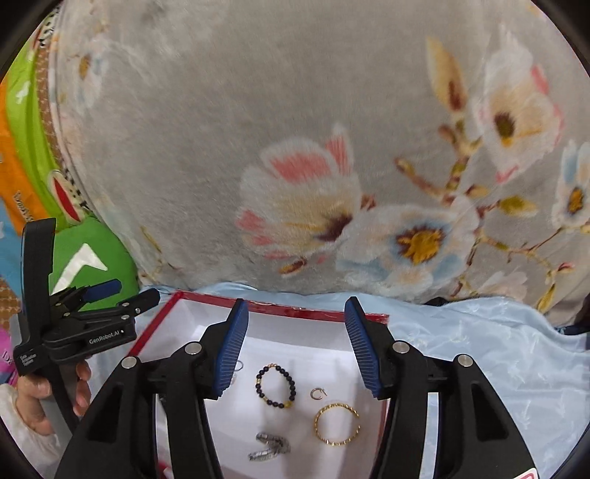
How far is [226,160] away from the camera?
25.9 cm

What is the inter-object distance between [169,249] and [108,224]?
250mm

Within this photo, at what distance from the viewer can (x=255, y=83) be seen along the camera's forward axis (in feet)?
0.625

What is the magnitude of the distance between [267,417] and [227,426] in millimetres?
57

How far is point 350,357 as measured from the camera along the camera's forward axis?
296mm

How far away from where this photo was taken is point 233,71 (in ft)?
0.602

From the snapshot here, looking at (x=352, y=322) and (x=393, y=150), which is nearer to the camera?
(x=352, y=322)

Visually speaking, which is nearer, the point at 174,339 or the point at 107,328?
the point at 107,328

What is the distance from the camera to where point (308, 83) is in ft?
0.601

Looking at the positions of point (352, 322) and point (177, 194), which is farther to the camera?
point (177, 194)

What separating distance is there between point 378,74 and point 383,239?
0.675ft

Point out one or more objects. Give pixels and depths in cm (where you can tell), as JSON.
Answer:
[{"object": "box", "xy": [155, 320], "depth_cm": 29.2}, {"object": "gold bangle", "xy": [315, 423]}, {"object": "silver hoop", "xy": [312, 393]}, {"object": "light blue satin cloth", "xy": [479, 349], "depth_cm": 23.7}, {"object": "bead bracelet", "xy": [257, 385]}]

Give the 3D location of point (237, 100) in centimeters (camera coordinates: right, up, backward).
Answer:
(-6.4, 16.1, -20.6)

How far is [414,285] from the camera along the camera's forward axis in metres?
0.334

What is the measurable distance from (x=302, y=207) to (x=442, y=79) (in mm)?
229

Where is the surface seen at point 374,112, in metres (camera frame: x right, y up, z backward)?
(0.078, 0.135, -0.191)

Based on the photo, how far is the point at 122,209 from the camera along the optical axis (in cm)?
36.1

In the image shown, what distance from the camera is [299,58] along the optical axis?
0.544 ft
